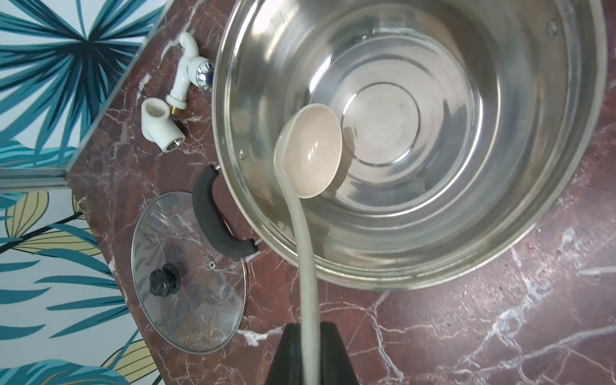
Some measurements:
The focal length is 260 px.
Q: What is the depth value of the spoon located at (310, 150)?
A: 0.259 m
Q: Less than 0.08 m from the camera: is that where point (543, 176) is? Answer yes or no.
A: No
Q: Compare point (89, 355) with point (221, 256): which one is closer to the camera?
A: Point (221, 256)
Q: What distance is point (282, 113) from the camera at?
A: 0.269 m
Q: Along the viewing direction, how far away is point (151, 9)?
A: 0.409 m
